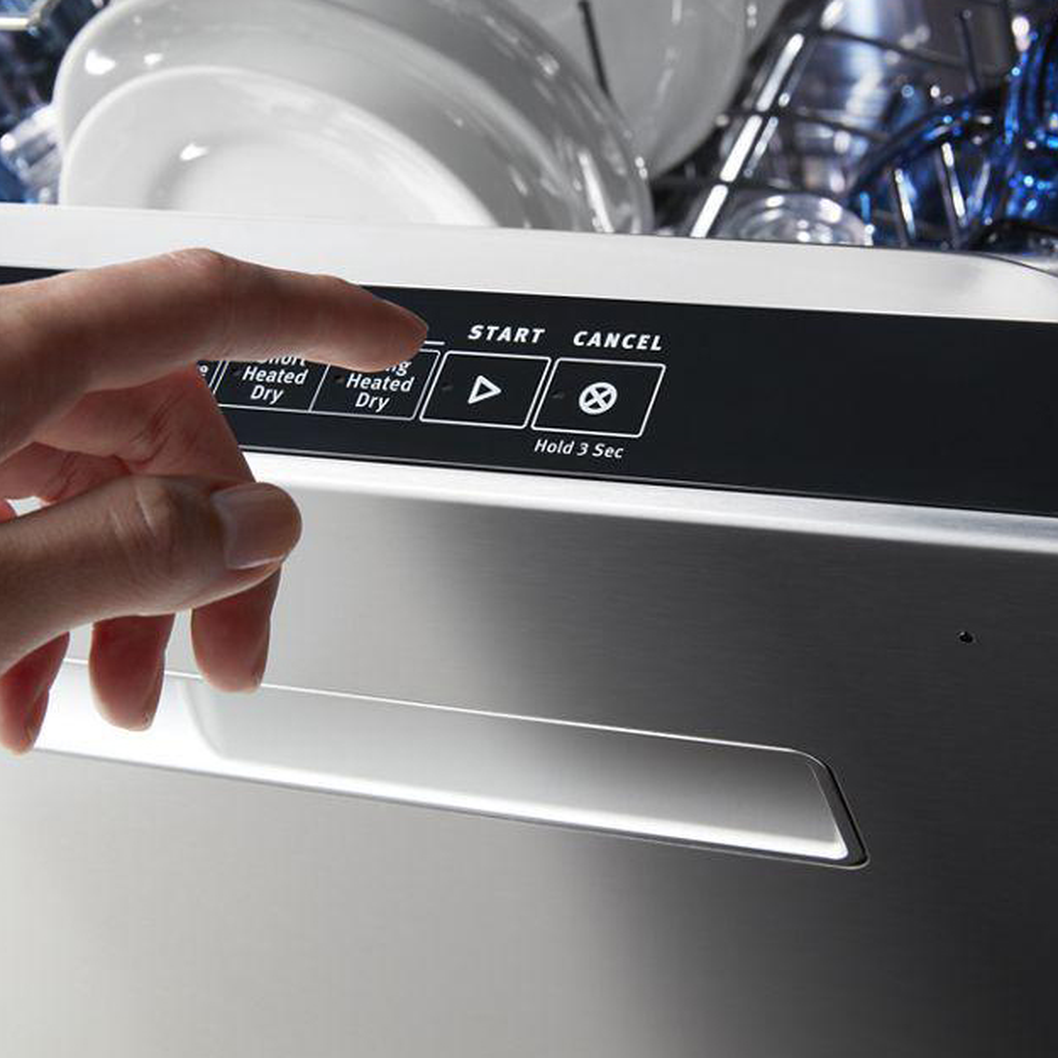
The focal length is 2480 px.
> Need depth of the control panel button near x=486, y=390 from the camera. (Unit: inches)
17.8 inches.
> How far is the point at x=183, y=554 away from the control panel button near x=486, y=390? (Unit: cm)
6.9 centimetres.
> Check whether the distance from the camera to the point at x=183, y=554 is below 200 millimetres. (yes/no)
No.
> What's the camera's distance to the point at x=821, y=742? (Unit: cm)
44.6 centimetres.
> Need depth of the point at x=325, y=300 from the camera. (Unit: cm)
43.7 centimetres.
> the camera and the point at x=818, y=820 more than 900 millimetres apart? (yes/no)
No.
